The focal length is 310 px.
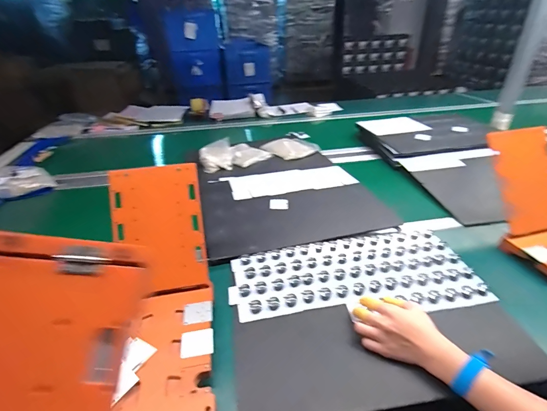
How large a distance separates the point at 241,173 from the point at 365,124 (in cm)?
60.1

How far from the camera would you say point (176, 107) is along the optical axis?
1.712m

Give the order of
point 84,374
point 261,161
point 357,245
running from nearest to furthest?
point 84,374, point 357,245, point 261,161

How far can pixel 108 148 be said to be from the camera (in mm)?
1405

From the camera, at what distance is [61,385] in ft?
0.598

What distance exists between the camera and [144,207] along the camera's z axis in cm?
58.7

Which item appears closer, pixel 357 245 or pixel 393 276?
pixel 393 276

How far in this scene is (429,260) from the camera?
667 millimetres

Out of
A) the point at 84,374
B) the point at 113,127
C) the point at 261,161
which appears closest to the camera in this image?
the point at 84,374

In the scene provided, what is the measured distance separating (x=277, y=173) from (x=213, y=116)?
0.695m

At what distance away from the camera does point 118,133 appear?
4.814 ft

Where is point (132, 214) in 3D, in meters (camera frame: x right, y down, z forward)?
(-0.265, 0.016, 0.587)

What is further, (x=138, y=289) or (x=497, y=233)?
(x=497, y=233)

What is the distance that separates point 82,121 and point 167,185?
1195 millimetres

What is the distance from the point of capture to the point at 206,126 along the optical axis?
1546 mm

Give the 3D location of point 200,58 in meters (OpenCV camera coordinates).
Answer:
(-0.587, -1.173, 2.500)

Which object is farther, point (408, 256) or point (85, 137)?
point (85, 137)

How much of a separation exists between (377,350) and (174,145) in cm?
132.0

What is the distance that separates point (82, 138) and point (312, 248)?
4.145 ft

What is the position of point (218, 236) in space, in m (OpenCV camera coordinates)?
(-0.131, 0.073, 0.747)

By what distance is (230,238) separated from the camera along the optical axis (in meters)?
0.750

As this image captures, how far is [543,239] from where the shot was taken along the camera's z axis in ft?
2.221

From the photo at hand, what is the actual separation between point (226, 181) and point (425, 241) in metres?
0.583
